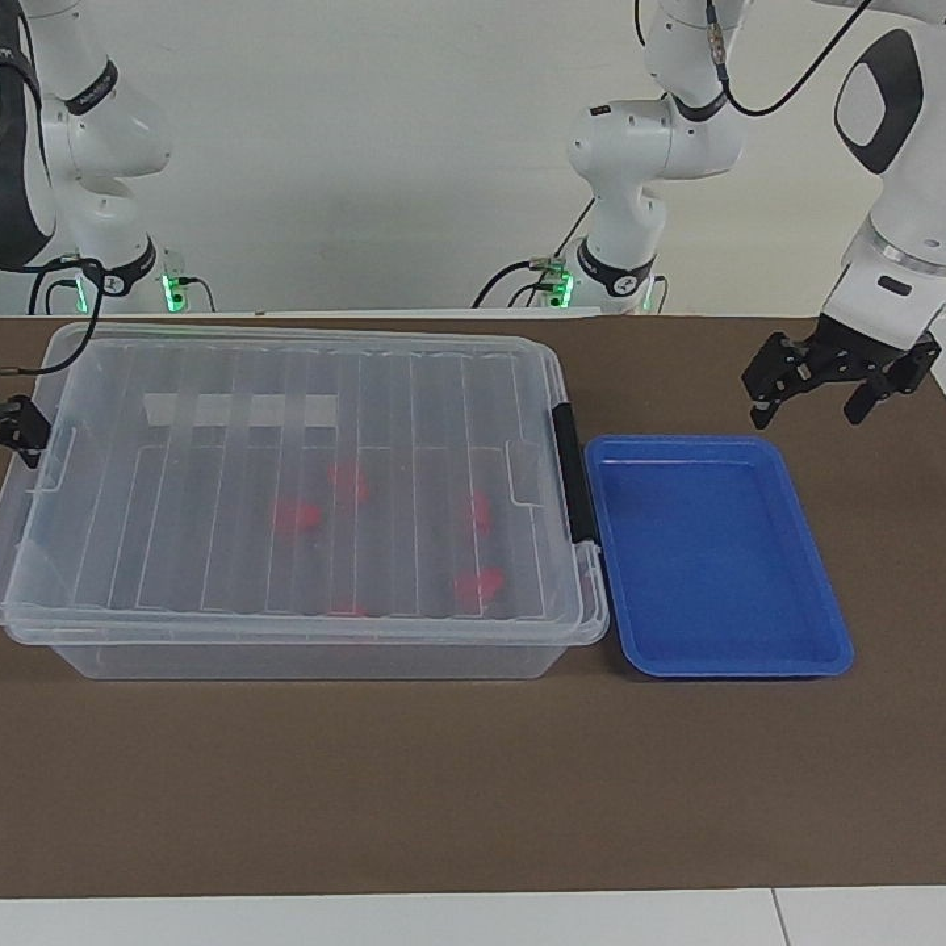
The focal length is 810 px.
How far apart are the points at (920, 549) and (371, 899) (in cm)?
80.4
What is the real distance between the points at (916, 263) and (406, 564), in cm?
48.0
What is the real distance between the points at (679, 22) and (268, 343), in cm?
63.9
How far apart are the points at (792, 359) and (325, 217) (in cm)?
135.2
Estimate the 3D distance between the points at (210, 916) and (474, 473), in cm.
50.7
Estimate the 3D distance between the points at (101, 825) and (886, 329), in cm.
82.0
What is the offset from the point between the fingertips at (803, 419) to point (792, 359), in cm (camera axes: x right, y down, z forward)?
-5.7, -4.4, -8.9
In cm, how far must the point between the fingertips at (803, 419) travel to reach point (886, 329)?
20.6
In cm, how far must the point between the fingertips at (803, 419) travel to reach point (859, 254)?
21.1
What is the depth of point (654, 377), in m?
1.180
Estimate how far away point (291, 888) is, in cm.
78.4
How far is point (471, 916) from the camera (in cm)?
77.3
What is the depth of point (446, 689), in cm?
90.4
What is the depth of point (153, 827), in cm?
81.7
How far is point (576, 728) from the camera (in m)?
0.882
